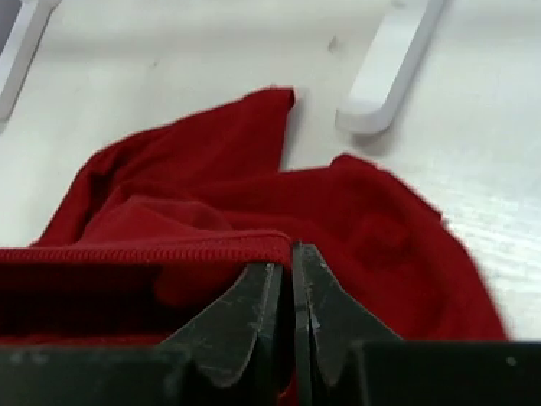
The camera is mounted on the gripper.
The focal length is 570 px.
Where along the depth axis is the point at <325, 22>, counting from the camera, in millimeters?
440 mm
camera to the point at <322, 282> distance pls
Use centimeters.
11.2 cm
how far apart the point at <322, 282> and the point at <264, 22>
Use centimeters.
40.2 cm
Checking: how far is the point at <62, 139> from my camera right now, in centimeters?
57.1 cm
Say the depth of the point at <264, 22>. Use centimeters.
47.7 cm
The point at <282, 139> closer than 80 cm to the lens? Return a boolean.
true
